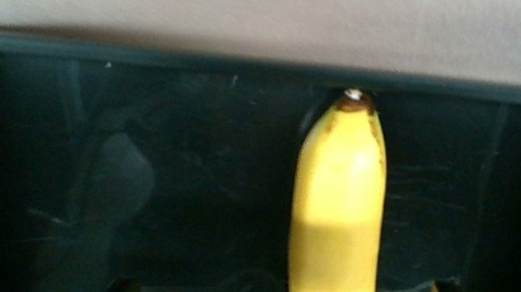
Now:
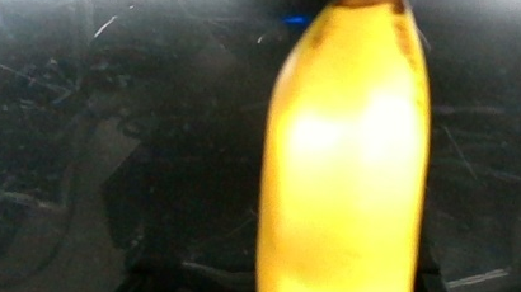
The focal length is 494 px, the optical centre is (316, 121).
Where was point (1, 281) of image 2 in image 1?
[138, 279]
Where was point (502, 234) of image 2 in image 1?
[450, 241]
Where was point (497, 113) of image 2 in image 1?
[446, 170]
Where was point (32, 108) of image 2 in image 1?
[168, 170]
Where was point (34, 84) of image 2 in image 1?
[171, 155]
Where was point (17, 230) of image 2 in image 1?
[151, 246]
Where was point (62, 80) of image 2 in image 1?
[188, 153]
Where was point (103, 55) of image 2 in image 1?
[215, 138]
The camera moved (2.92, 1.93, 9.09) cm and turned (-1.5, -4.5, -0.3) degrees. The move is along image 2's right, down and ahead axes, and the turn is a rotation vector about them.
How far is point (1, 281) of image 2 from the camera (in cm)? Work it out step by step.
Match in image 1: (138, 279)
Lens distortion: small
Corrected for the turn = (138, 279) rotated by (1.5, 4.5, 0.3) degrees = (181, 260)
Parallax in x = 181 - 1 = 180 px
Pixels from centre = 181 - 316 = -135 px
Depth = (focal length × move right - pixels from centre × move ahead) / parallax = (494 × 2.92 - (-135) × 9.09) / 180 = (1442.48 - (-1227.15)) / 180 = 2669.63 / 180 = 14.8 cm
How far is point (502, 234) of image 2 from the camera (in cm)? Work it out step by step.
Match in image 1: (450, 241)
Lens distortion: small
Corrected for the turn = (450, 241) rotated by (1.5, 4.5, 0.3) degrees = (491, 231)
Parallax in x = 491 - 502 = -11 px
Pixels from centre = 491 - 316 = 175 px
Depth = (focal length × move right - pixels from centre × move ahead) / parallax = (494 × 2.92 - 175 × 9.09) / (-11) = (1442.48 - 1590.75) / (-11) = -148.27 / (-11) = 13.5 cm
